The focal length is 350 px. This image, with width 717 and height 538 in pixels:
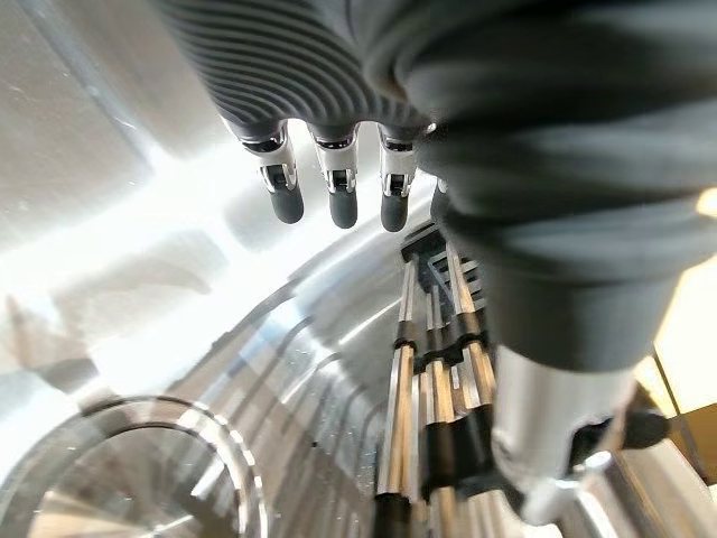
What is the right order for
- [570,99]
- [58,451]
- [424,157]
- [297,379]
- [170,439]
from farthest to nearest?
[297,379] > [170,439] > [58,451] > [424,157] > [570,99]

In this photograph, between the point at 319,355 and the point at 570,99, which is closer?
the point at 570,99

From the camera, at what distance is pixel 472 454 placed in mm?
93

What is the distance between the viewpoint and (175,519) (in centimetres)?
20.3

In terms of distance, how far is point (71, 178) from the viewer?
24.7 centimetres

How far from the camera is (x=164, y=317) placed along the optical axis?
26.0 centimetres

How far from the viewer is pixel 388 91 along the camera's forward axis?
67 millimetres

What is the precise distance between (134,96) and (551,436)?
14.38 inches

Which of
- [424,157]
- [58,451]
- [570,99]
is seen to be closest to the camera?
[570,99]

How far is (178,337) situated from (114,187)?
12.5 cm

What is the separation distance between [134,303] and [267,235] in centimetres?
13.5

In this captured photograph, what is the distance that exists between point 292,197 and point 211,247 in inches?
7.37

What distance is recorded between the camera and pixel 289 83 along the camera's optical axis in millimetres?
84

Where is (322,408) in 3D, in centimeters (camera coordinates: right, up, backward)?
(-4.3, -11.7, -34.6)

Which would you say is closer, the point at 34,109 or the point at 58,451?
the point at 58,451

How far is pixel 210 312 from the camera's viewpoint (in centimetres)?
29.2

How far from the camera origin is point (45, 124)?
0.790 feet

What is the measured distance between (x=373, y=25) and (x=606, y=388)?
7.1 centimetres

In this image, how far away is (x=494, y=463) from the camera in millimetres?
86

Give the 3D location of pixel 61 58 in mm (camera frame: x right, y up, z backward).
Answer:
(-226, 172, -257)

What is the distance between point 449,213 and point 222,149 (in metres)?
0.314

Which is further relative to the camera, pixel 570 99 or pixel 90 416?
pixel 90 416

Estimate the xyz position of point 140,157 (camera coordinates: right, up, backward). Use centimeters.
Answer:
(-18.6, 10.9, -29.0)
